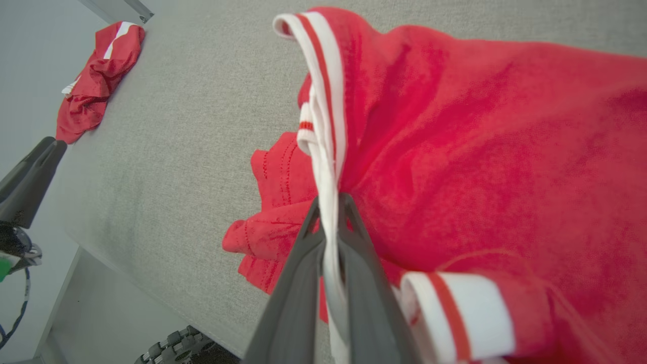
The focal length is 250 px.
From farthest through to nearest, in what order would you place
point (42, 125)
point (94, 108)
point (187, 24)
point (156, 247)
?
point (42, 125) > point (94, 108) > point (187, 24) > point (156, 247)

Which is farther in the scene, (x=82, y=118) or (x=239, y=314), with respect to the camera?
(x=82, y=118)

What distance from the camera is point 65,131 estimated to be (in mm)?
454

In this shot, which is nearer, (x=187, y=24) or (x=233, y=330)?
(x=233, y=330)

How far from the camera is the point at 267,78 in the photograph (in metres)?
0.237

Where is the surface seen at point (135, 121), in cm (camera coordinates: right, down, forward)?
(-25.9, -8.2, 34.1)

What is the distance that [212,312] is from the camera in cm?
20.3

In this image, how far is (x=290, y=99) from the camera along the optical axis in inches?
8.39

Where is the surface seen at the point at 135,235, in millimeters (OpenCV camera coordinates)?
(-213, 63, 279)

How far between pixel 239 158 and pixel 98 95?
369mm

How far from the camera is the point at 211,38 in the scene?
31.9 cm

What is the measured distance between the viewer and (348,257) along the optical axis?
7.1 cm

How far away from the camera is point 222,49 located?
11.63 inches

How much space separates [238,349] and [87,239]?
31.9 cm

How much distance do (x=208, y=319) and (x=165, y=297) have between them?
0.065 metres

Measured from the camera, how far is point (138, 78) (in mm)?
390

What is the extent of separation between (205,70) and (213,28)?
0.080 m

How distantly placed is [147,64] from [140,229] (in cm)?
27.8

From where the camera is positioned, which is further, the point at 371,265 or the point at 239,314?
the point at 239,314

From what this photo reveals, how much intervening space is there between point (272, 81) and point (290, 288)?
0.690 feet

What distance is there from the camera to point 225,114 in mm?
248

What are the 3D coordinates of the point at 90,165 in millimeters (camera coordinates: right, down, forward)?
(-366, -24, 382)

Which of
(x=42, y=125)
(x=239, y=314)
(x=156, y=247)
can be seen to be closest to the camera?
(x=239, y=314)
